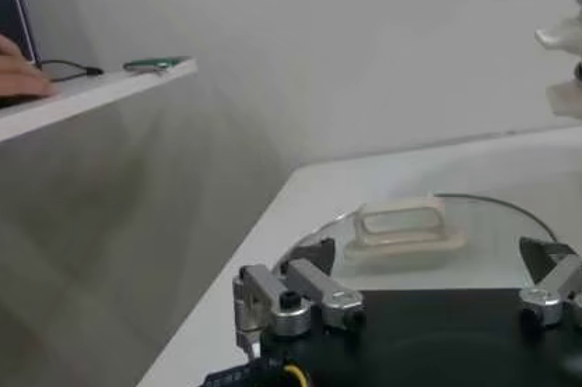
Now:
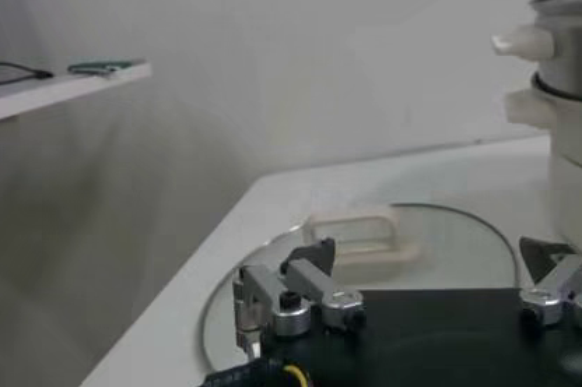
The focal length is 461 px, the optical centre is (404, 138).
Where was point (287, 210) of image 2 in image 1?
[330, 199]
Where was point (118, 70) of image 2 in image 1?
[168, 67]
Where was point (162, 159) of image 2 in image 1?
[205, 151]
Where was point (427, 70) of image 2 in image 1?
[462, 61]
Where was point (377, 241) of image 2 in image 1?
[423, 230]
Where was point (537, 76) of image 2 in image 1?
[581, 68]
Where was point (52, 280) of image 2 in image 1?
[104, 265]
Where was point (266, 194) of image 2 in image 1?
[307, 185]
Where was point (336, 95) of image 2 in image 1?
[372, 87]
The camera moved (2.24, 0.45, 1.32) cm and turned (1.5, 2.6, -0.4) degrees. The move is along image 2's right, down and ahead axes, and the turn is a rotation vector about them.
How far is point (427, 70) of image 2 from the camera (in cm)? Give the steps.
Match in image 1: (462, 61)
Lens distortion: small
Corrected for the turn = (462, 61) rotated by (-1.5, -2.6, 0.4) degrees = (441, 74)
Disparity in x = 441 - 427 = 14 px
Pixels from centre = 441 - 404 = 37 px
Depth = (focal length * move right - pixels from centre * move ahead) / disparity = (461 * 2.24 - 37 * 1.32) / 14 = (1032.64 - 48.84) / 14 = 983.8 / 14 = 70.3 cm
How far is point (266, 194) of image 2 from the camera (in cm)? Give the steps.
Match in image 1: (307, 185)
Lens distortion: small
Corrected for the turn = (307, 185) rotated by (-1.5, -2.6, 0.4) degrees = (284, 197)
Disparity in x = 284 - 266 = 18 px
Pixels from centre = 284 - 404 = -120 px
Depth = (focal length * move right - pixels from centre * move ahead) / disparity = (461 * 2.24 - (-120) * 1.32) / 18 = (1032.64 - (-158.4)) / 18 = 1191.04 / 18 = 66.2 cm
